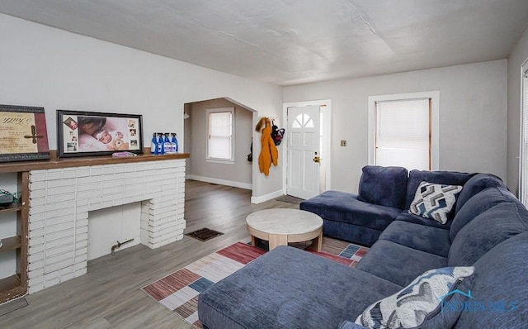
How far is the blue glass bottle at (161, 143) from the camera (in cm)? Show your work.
Endpoints: (160, 132), (161, 154)
True size ≈ 27.7 cm
Apparent size = sqrt((161 - 160)^2 + (154 - 132)^2) = 22 px
Focal length ≈ 270 px
Depth = focal length * true size / apparent size = 270 * 27.7 / 22 = 340.0 cm
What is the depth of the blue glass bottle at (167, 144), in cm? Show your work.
Endpoints: (167, 132), (167, 153)
True size ≈ 27.1 cm
Apparent size = 153 - 132 = 21 px
Depth = focal length * true size / apparent size = 270 * 27.1 / 21 = 348.4 cm
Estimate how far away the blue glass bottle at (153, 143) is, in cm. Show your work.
Endpoints: (154, 132), (154, 154)
True size ≈ 27.9 cm
Apparent size = 154 - 132 = 22 px
Depth = focal length * true size / apparent size = 270 * 27.9 / 22 = 342.4 cm
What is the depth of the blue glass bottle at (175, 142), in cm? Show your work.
Endpoints: (173, 133), (177, 152)
True size ≈ 27.1 cm
Apparent size = sqrt((177 - 173)^2 + (152 - 133)^2) = 19 px
Depth = focal length * true size / apparent size = 270 * 27.1 / 19 = 385.1 cm
